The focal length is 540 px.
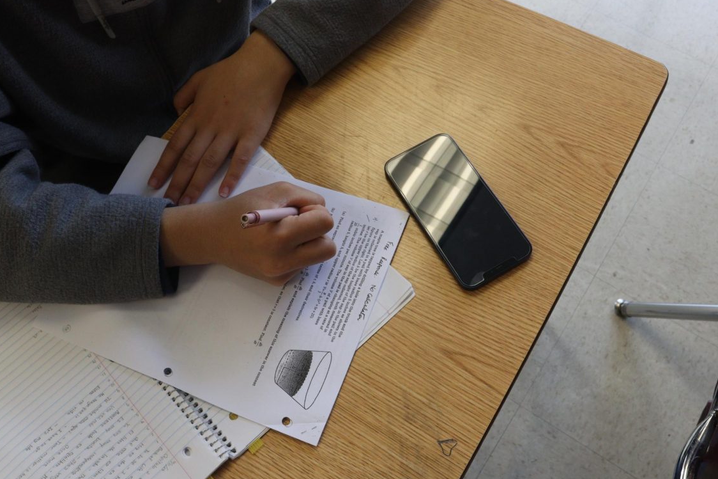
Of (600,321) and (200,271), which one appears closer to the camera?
(200,271)

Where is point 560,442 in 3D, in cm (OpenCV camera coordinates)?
(43, 43, 115)

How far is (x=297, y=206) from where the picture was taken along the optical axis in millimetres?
589

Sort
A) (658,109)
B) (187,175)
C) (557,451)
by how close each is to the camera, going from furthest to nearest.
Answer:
(658,109) > (557,451) > (187,175)

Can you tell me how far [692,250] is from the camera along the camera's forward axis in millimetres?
1296

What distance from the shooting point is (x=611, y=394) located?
117 cm

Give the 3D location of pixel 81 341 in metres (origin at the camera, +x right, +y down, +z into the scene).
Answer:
(-0.29, 0.10, 0.56)

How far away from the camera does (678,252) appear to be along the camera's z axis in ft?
4.25

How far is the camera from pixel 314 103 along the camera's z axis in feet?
2.22

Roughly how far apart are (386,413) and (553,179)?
1.04ft

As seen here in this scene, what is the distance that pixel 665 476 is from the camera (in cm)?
110

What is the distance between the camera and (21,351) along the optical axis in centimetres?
56

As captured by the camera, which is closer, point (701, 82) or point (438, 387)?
point (438, 387)

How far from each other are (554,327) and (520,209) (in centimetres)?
73

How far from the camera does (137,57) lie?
722mm

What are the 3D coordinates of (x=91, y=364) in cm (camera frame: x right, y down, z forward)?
(-27, 13, 55)

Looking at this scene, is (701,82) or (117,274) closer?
(117,274)

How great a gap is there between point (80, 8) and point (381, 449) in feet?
1.94

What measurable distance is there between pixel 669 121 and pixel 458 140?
108 centimetres

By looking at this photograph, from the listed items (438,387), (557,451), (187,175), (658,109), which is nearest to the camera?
(438,387)

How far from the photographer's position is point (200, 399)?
54 centimetres

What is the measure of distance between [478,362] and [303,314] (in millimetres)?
185

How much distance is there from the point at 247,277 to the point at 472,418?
27cm
